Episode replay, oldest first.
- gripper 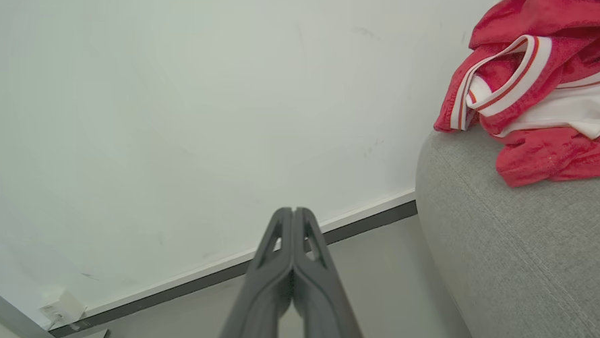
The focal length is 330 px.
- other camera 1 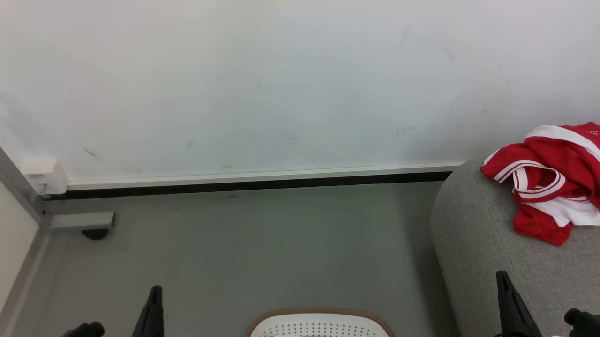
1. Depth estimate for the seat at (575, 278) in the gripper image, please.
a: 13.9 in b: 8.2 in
b
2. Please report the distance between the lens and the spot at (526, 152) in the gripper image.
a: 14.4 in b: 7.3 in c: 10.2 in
c
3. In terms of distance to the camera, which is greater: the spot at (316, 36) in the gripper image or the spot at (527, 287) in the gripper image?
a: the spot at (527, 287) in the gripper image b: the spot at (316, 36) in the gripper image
b
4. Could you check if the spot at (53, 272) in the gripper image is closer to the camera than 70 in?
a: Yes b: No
a
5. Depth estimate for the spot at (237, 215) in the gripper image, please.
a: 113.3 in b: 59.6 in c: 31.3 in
c
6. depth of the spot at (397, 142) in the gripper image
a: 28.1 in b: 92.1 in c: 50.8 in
a
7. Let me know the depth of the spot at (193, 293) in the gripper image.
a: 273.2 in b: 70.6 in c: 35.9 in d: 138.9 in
c
